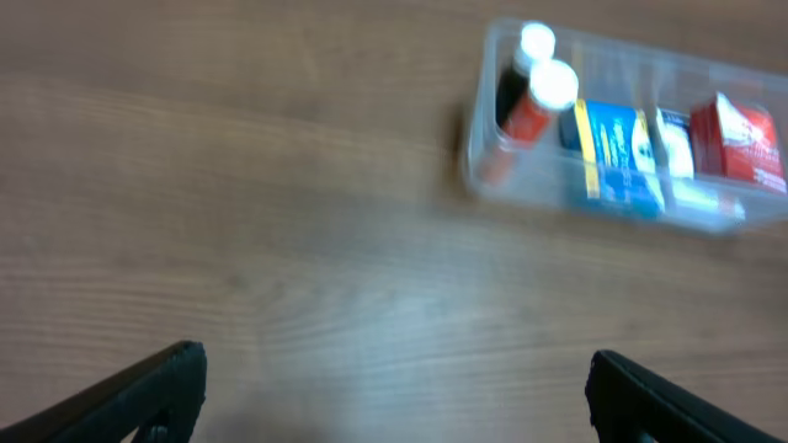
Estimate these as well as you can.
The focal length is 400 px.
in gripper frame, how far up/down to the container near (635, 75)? up: 0.031 meters
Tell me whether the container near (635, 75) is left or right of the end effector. right
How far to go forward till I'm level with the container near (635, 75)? about 0.337 meters
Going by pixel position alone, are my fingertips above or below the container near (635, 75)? below
